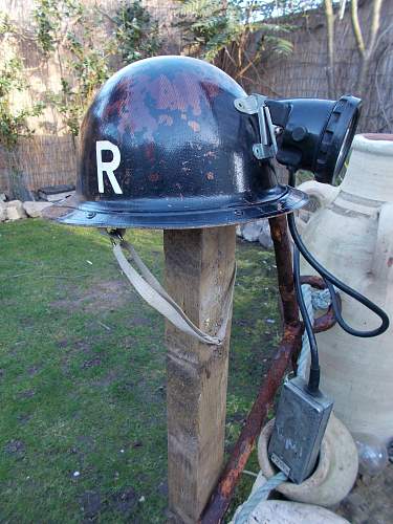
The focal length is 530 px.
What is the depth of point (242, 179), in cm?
59.8
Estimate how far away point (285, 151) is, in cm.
58.5
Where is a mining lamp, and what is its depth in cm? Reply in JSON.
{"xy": [305, 131], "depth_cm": 56.5}
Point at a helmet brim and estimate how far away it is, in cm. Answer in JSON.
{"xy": [171, 217], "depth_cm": 55.4}
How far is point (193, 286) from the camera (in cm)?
64.5
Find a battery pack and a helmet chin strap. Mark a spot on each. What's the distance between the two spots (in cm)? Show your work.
Battery pack: at (299, 430), depth ~ 62.8 cm
Helmet chin strap: at (160, 295), depth ~ 60.0 cm
Gap in the image plane ~ 22.7 cm
Depth gap = 62.8 - 60.0 = 2.8 cm
Total distance = sqrt(gap in the image plane**2 + depth gap**2) = sqrt(22.7**2 + 2.8**2) = 22.9 cm
